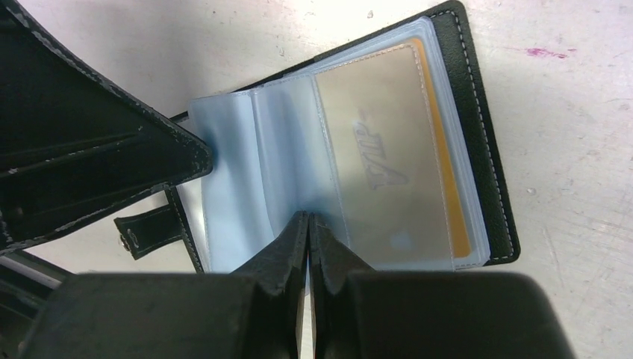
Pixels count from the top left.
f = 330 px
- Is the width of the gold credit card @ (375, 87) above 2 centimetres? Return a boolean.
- true
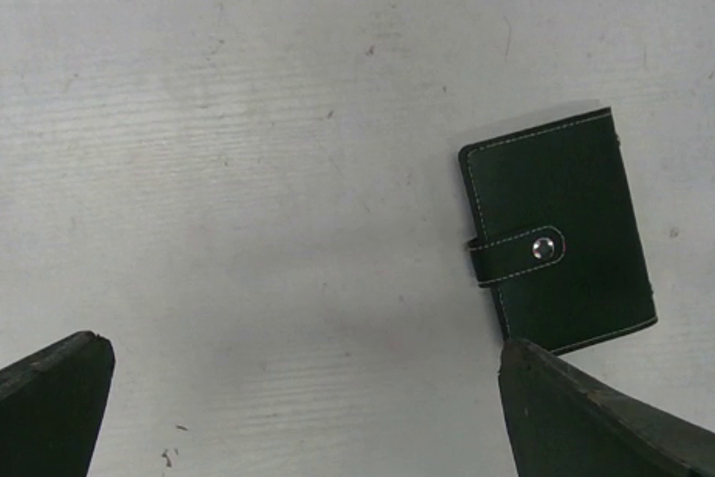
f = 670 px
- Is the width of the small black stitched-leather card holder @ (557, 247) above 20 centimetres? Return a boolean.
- false
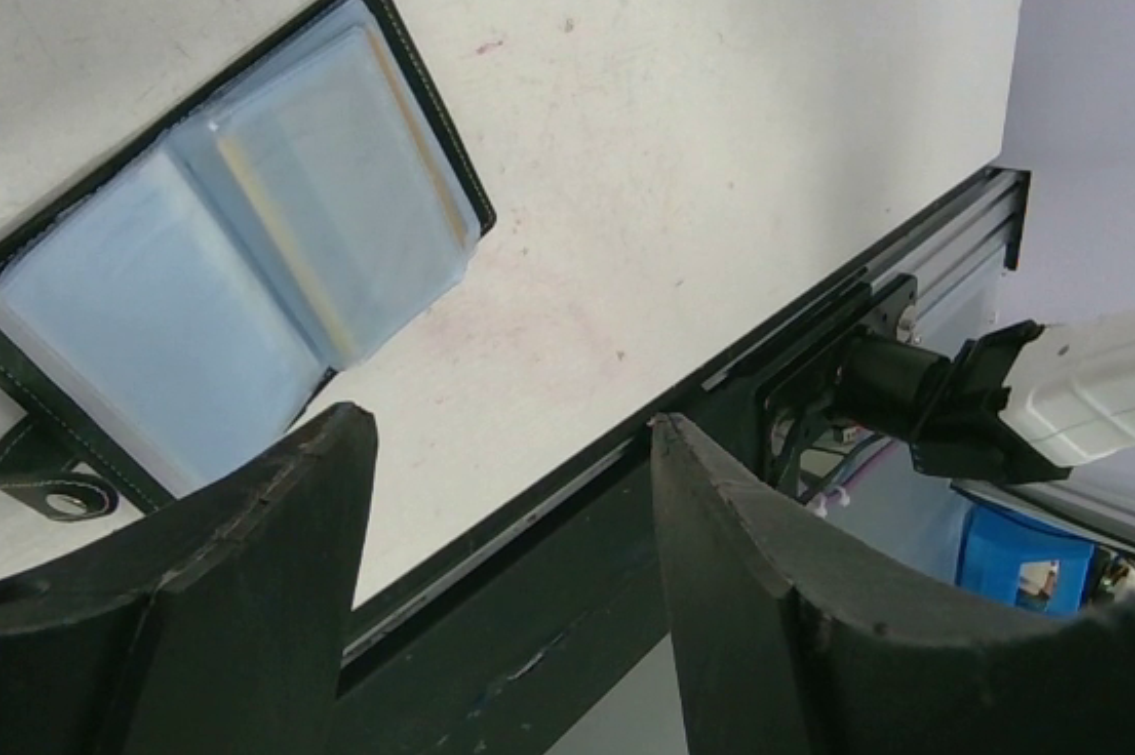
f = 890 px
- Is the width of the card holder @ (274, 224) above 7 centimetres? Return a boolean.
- true
